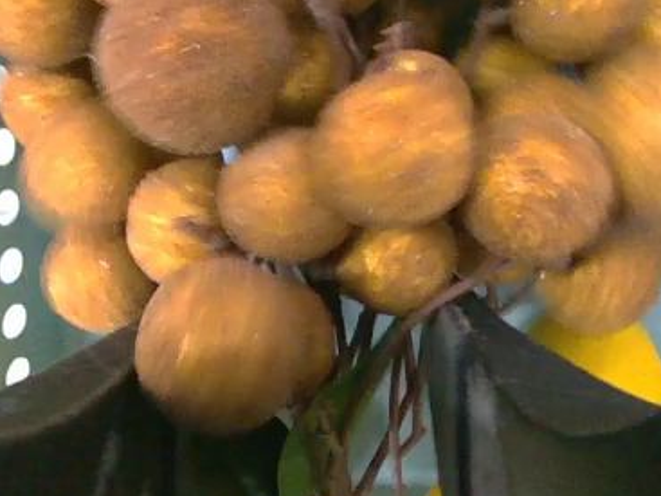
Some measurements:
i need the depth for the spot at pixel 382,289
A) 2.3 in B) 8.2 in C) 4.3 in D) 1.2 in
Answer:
C
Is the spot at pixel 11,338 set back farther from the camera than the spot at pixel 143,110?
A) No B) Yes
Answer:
B
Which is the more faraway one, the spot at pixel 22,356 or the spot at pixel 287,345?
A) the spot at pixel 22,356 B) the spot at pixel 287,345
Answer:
A
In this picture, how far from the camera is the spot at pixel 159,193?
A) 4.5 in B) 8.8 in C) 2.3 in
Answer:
A
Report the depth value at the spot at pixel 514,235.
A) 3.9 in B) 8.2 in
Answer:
A
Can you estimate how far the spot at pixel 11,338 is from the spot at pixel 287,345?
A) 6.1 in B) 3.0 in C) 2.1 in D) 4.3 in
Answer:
D
